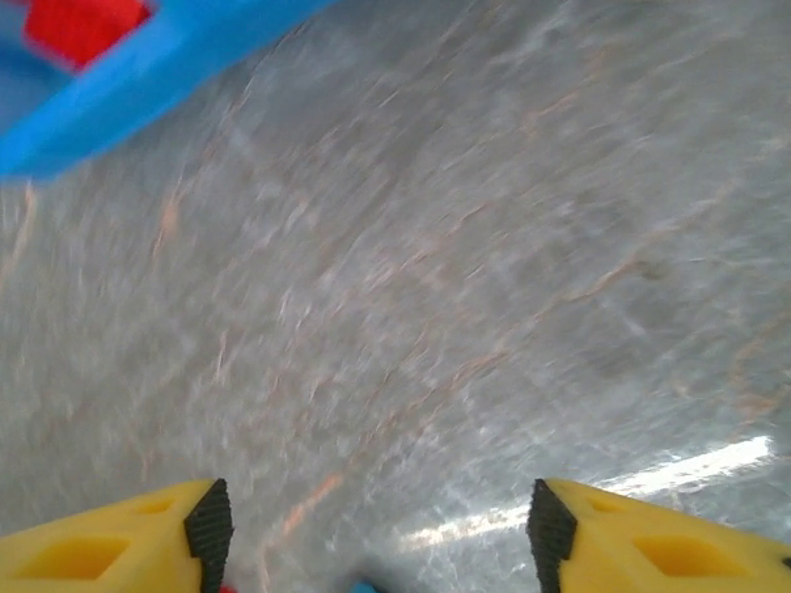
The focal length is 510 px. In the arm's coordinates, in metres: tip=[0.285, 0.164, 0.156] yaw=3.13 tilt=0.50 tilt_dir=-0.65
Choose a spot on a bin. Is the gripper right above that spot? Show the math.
Bin: pixel (123, 79)
Going straight down, the gripper lands at: (510, 340)
Error right in the picture: about -0.151 m
Error up in the picture: about 0.111 m
Picture right, in the arm's axes = (cos(yaw), sin(yaw)) = (cos(3.13), sin(3.13)) = (-1.000, 0.012)
Picture up, in the arm's axes = (-sin(yaw), cos(yaw)) = (-0.012, -1.000)
Move = error right * picture right + error up * picture up = -0.151 * (-1.000, 0.012) + 0.111 * (-0.012, -1.000) = (0.150, -0.113) m
Target = tip + move = (0.285, 0.164) + (0.150, -0.113) = (0.435, 0.051) m
Distance to move = sqrt(0.150^2 + (-0.113)^2) = 0.188 m
Lined up (within 0.02 m)? 0.188 >= 0.02, so no
